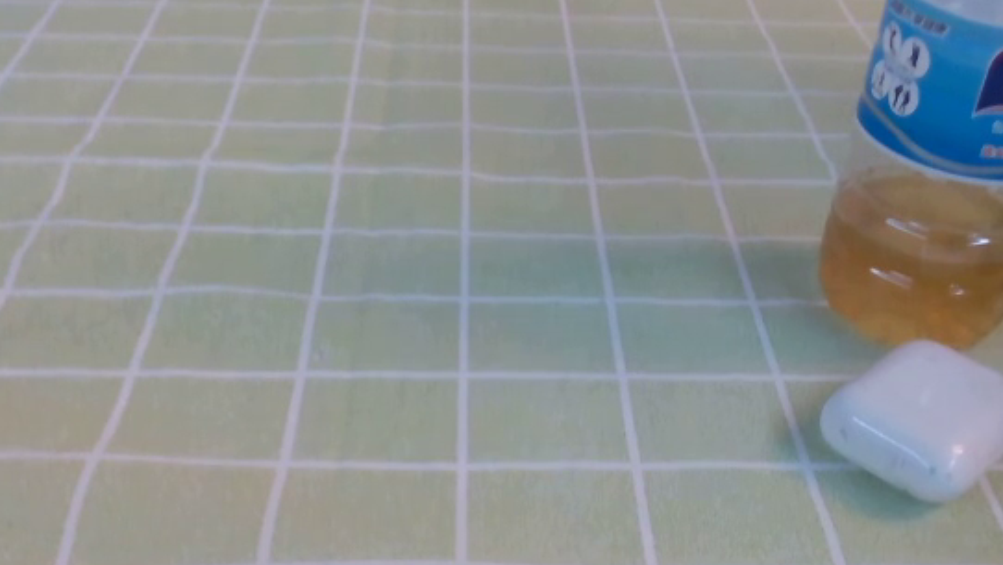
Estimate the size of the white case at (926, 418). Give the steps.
Physical size ≈ 4.1 cm
Edges: (856, 380), (999, 458)
Size in the image = √((999 − 856)² + (458 − 380)²) = 163 px
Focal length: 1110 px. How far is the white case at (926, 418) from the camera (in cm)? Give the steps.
Distance from the camera = focal length × physical size / size in the image = 1110 × 4.1 / 163 = 27.9 cm
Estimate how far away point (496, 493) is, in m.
0.292
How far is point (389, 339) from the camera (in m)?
0.339
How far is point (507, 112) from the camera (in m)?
0.455
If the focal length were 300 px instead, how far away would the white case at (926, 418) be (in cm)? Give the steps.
Distance from the camera = focal length × physical size / size in the image = 300 × 4.1 / 163 = 7.5 cm
